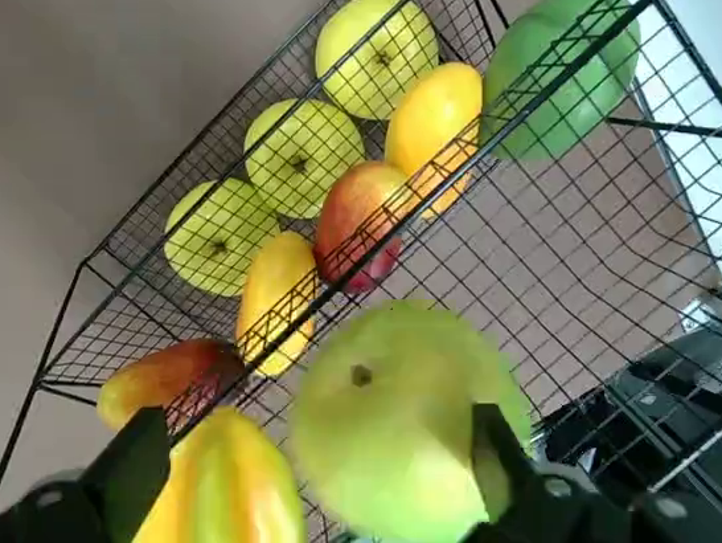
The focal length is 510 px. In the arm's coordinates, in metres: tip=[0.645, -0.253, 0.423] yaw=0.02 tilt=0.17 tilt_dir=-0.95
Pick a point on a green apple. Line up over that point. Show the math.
Green apple: pixel (369, 85)
Where the gripper would land: (320, 362)
Offset right in the picture ≈ 0.056 m
Offset up in the picture ≈ 0.097 m
Picture right, in the arm's axes = (cos(yaw), sin(yaw)) = (cos(0.02), sin(0.02)) = (1.000, 0.020)
Picture up, in the arm's axes = (-sin(yaw), cos(yaw)) = (-0.020, 1.000)
Move = offset right * picture right + offset up * picture up = 0.056 * (1.000, 0.020) + 0.097 * (-0.020, 1.000) = (0.054, 0.098) m
New position = tip + move = (0.645, -0.253) + (0.054, 0.098) = (0.699, -0.155) m
Distance to move = sqrt(0.054^2 + 0.098^2) = 0.112 m
Lined up already (within 0.02 m)? 0.112 >= 0.02, so no
